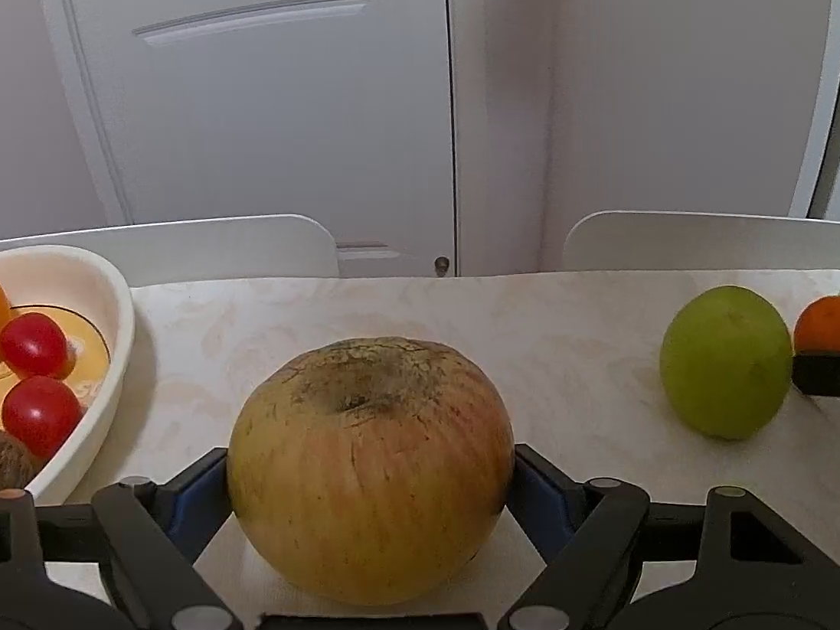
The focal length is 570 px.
Given the white bowl at [70, 278], is the big yellow-brown apple left or right of it in the image? Answer in JSON.
=> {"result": "right"}
Is the big yellow-brown apple narrow enough to fit in the gripper, which opens to 40 mm? Answer in JSON.
=> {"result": false}
When the big yellow-brown apple is moved over to the white bowl at [70, 278], does it end up farther from the camera or closer to it? Answer in JSON.
=> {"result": "farther"}
Tell me whether the big yellow-brown apple needs to go down or up in the image to reach the white bowl at [70, 278]. Answer in JSON.
=> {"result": "up"}
